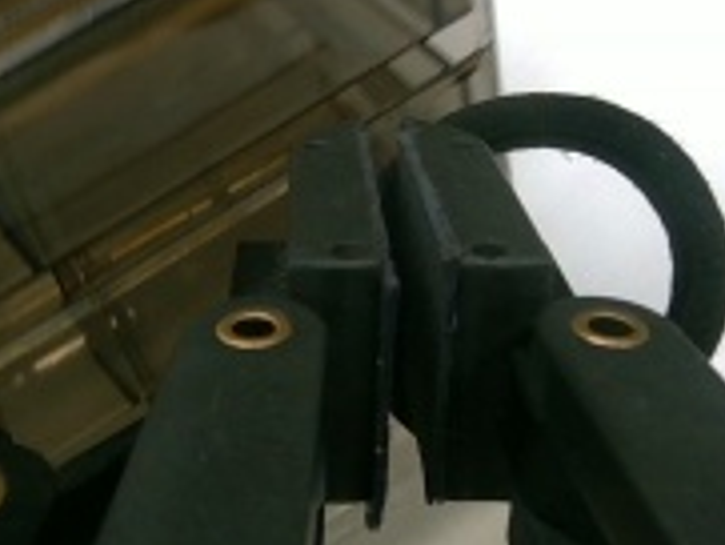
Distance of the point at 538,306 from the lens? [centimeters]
8.3 centimeters
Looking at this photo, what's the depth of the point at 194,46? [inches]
4.4 inches
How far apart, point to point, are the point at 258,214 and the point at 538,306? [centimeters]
5.9 centimeters
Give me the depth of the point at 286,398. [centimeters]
6.6 centimeters
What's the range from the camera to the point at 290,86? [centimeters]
12.5 centimeters
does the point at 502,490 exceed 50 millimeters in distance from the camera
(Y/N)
Y
